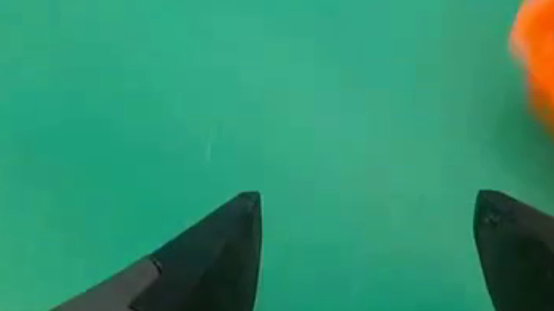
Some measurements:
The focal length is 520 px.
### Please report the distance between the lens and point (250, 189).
Looks like 23.5 cm.

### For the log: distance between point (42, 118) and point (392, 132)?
Somewhere around 18.1 cm.

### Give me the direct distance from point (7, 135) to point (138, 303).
It comes to 24.9 cm.

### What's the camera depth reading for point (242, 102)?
Close to 24.9 cm.

